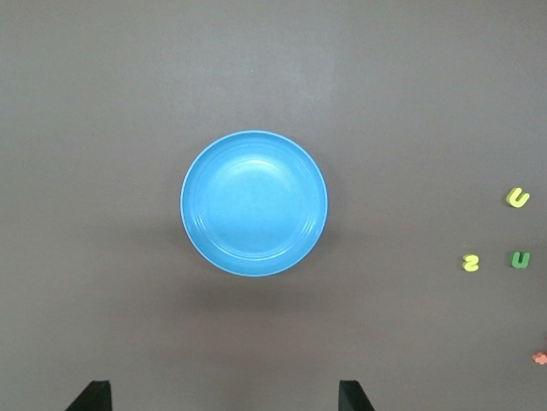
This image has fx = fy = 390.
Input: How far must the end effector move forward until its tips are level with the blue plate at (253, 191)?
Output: 375 mm
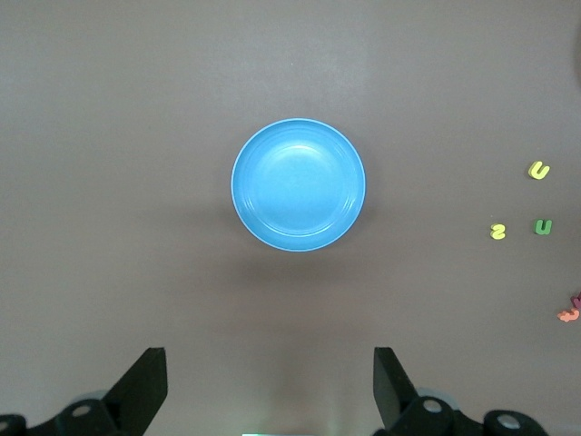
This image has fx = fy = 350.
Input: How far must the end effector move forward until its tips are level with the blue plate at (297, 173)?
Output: 375 mm
